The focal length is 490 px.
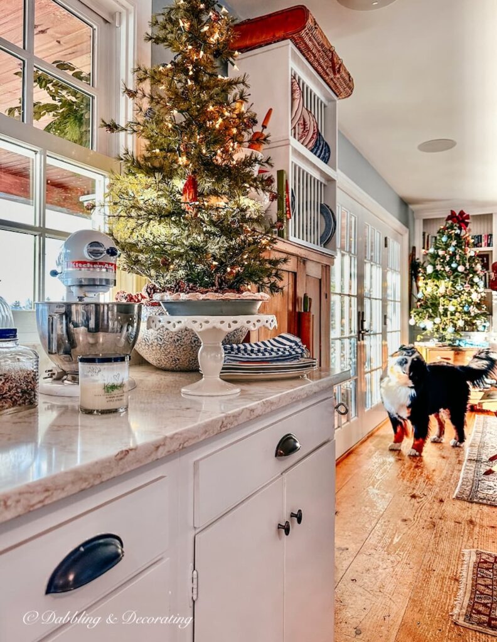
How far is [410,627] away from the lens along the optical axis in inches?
67.1

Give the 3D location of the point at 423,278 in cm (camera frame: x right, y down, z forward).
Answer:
(214, -53, 596)

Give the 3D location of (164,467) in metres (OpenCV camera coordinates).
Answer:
(-0.12, 0.22, 0.72)

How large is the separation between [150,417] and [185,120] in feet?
2.91

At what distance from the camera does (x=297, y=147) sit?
1.98m

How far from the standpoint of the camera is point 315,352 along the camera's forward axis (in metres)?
2.31

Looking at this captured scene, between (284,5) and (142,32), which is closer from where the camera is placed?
(142,32)

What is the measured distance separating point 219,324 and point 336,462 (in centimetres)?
290

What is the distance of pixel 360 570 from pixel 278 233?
4.79 feet

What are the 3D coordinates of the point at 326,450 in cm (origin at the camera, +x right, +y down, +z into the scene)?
(22, 36, 136)

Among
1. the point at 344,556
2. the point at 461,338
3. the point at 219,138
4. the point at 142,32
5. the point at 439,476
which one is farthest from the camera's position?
the point at 461,338

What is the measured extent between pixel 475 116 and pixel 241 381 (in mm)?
3193

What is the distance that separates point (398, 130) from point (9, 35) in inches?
122

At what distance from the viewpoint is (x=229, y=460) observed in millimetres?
869

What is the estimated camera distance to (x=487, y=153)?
13.8 ft

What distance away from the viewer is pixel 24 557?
19.9 inches

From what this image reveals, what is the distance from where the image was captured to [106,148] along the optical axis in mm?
1567

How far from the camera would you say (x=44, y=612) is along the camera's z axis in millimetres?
525

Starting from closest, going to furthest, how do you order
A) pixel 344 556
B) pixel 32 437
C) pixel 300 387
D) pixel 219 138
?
pixel 32 437 < pixel 300 387 < pixel 219 138 < pixel 344 556

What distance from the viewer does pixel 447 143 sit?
156 inches

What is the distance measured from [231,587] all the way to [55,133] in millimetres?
1285

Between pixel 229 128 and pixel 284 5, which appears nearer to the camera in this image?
pixel 229 128

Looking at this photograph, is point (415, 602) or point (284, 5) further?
point (284, 5)
